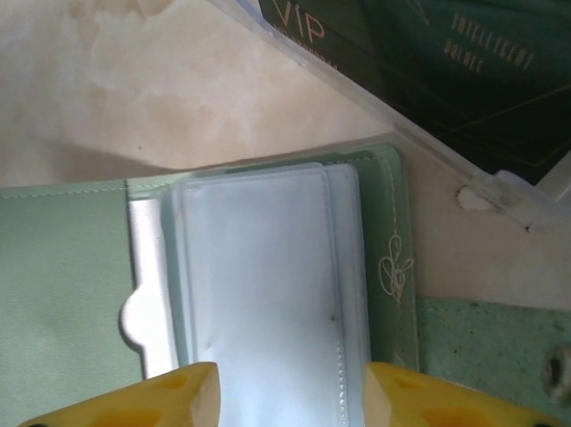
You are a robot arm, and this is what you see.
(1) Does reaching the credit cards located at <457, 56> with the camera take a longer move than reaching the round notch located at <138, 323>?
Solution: no
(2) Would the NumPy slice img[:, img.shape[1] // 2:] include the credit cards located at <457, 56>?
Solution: yes
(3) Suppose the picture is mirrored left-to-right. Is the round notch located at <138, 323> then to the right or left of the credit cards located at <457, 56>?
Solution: right
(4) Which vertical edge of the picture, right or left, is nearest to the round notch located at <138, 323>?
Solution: left
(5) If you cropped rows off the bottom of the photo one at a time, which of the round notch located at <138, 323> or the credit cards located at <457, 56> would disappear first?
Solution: the round notch
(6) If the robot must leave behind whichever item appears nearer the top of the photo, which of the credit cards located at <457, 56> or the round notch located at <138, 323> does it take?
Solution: the round notch
